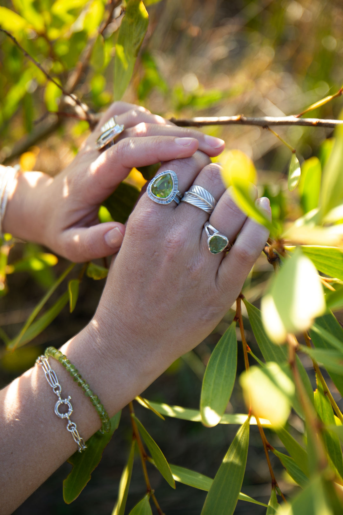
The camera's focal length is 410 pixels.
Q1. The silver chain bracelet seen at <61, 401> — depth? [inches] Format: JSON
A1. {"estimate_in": 9.2}

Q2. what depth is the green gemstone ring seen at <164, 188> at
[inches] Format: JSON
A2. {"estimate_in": 9.6}

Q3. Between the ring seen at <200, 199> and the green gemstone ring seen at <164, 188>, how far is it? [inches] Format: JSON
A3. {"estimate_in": 0.9}

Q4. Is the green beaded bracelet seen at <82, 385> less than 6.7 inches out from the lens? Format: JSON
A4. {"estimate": false}

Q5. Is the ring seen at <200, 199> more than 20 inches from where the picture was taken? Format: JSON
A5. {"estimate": false}

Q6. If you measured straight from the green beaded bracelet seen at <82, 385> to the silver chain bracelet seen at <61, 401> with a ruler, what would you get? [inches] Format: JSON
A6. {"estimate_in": 0.6}

